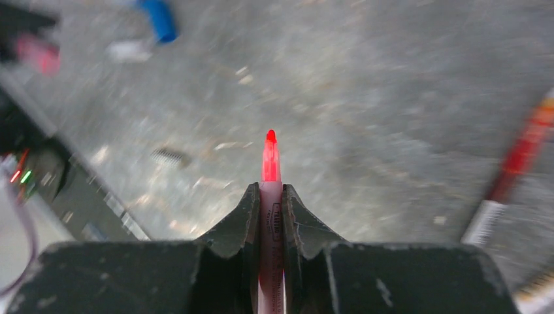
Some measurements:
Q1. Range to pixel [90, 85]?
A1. About 29.2cm

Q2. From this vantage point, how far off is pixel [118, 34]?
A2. About 25.8cm

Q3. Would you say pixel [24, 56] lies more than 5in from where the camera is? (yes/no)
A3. Yes

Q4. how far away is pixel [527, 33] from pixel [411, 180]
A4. About 9.3cm

